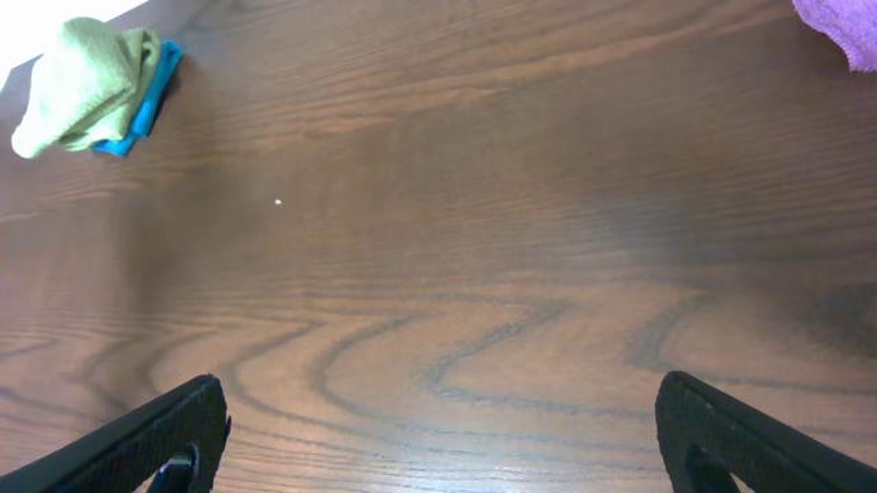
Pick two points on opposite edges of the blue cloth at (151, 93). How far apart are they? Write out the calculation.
True size ≈ 16.0 cm
Opposite edges: (112, 152), (181, 50)
Size in pixels = √((181 − 112)² + (152 − 50)²) = 123 px
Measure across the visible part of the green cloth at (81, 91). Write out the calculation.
True size ≈ 13.9 cm
Opposite edges: (32, 76), (135, 108)
Size in pixels = √((135 − 32)² + (108 − 76)²) = 108 px
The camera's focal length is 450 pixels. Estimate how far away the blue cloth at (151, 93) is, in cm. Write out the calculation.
Distance = focal length × true size / size in pixels = 450 × 16.0 / 123 = 58.5 cm
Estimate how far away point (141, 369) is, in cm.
43.6
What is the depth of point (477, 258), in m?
0.33
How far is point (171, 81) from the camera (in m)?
0.58
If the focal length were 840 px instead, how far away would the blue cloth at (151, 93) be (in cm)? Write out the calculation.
Distance = focal length × true size / size in pixels = 840 × 16.0 / 123 = 109.3 cm
